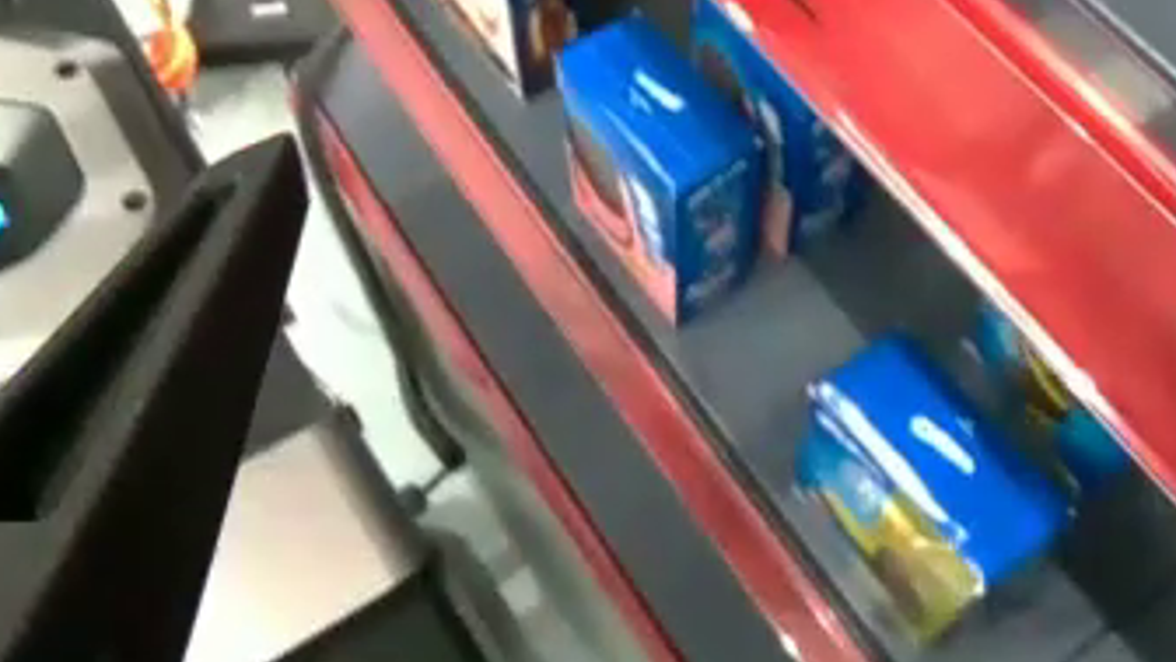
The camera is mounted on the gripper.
Determine whether the blue packs is wider than 11 cm. Answer yes or no.
yes
What depth does the camera see the blue packs at?
50.0 cm
